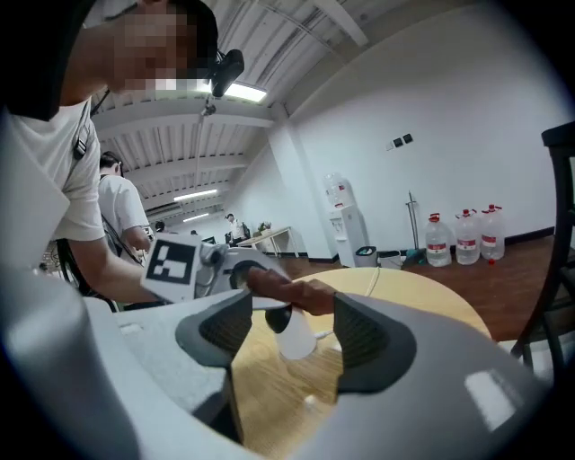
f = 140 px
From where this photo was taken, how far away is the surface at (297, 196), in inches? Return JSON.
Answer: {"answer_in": 81.9}
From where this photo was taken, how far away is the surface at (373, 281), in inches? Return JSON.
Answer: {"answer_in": 12.5}
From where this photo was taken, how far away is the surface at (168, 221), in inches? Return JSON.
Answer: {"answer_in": 164.0}
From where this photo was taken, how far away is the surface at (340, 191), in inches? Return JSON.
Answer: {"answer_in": 60.6}
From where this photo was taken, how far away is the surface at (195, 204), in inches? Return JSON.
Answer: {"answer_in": 174.4}
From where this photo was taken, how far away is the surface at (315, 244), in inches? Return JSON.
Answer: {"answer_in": 83.9}
